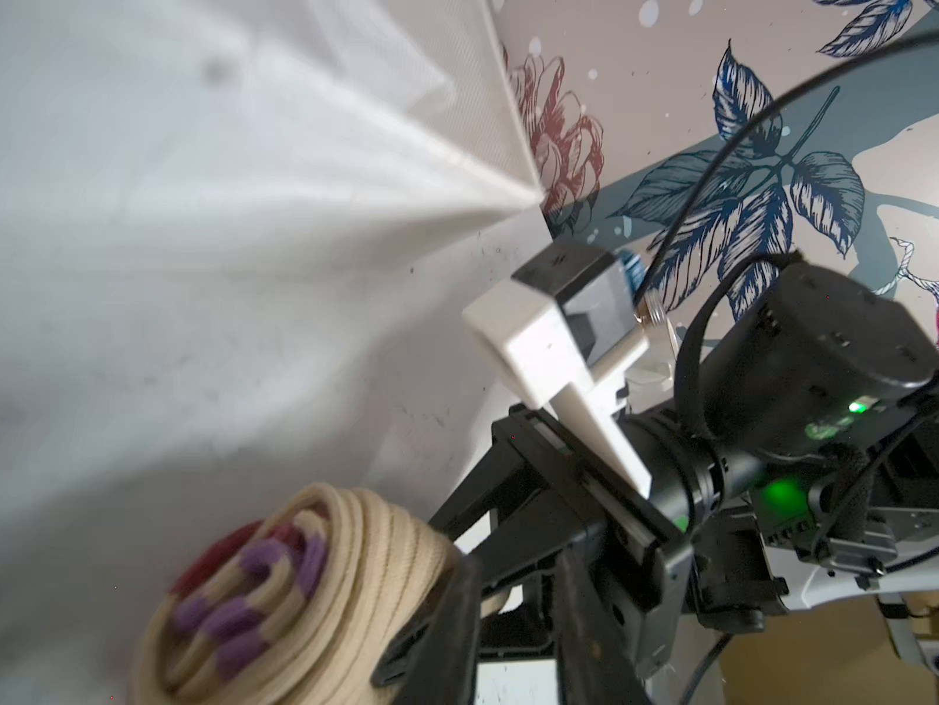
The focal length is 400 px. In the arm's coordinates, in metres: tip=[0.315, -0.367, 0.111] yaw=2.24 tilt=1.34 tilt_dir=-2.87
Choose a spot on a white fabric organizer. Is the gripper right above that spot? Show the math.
White fabric organizer: pixel (145, 385)
Going straight down, the gripper lands at: (380, 589)
Gap right in the picture ~ -0.063 m
Gap up in the picture ~ 0.042 m
Picture right, in the arm's axes = (cos(yaw), sin(yaw)) = (cos(2.24), sin(2.24)) = (-0.620, 0.784)
Picture up, in the arm's axes = (-sin(yaw), cos(yaw)) = (-0.784, -0.620)
Move = gap right * picture right + gap up * picture up = -0.063 * (-0.620, 0.784) + 0.042 * (-0.784, -0.620) = (0.006, -0.075) m
New position = tip + move = (0.315, -0.367) + (0.006, -0.075) = (0.321, -0.442) m
Length of the move = sqrt(0.006**2 + (-0.075)**2) = 0.075 m
Lined up (within 0.02 m)? 0.075 >= 0.02, so no
